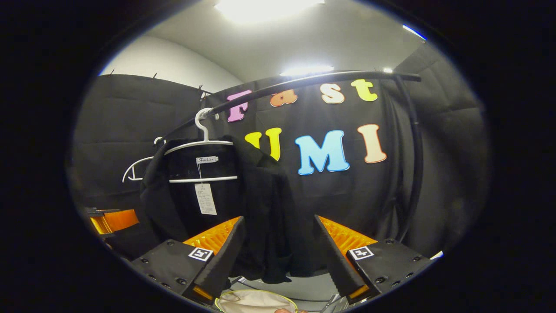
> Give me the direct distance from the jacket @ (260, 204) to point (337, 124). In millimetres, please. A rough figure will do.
835
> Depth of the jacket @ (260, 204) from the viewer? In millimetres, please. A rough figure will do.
336
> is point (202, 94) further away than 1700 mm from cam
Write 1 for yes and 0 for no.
0
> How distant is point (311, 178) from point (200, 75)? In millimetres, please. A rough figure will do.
2464
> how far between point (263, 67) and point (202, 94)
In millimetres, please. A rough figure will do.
1686
